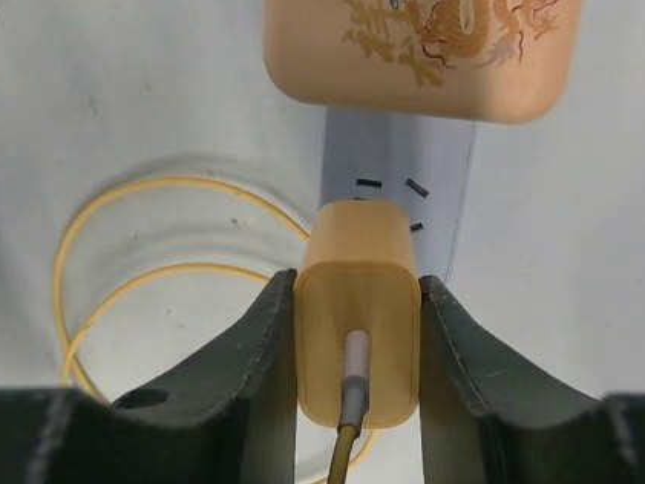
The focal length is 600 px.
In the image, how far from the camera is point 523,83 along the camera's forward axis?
10.5cm

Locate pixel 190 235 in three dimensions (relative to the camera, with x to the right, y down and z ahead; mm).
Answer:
(-49, -3, 228)

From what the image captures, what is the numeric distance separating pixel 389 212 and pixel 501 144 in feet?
0.204

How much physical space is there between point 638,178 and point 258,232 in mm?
134

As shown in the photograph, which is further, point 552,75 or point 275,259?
point 275,259

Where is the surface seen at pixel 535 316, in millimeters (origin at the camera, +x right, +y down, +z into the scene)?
(79, 28, 219)

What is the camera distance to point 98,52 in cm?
20.4

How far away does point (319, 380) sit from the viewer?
0.443 ft

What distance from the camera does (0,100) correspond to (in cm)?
21.8

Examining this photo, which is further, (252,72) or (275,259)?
(275,259)

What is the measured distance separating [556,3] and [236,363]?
8.0 centimetres

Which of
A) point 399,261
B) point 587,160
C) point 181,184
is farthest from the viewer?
point 181,184

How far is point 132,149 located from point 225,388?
0.504ft

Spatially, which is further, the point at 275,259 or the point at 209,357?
the point at 275,259

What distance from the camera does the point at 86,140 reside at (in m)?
0.219

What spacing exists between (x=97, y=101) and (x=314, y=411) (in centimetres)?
13.8

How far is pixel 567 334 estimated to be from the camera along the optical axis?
0.723 ft

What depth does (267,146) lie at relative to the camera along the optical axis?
208 mm

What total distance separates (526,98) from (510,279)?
0.393ft

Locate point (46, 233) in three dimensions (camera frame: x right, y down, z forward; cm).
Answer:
(-10.6, -0.3, 23.9)

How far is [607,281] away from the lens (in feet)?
0.685

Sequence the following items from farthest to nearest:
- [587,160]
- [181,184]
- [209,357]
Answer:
[181,184] > [587,160] > [209,357]

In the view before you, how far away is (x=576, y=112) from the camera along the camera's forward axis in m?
0.186
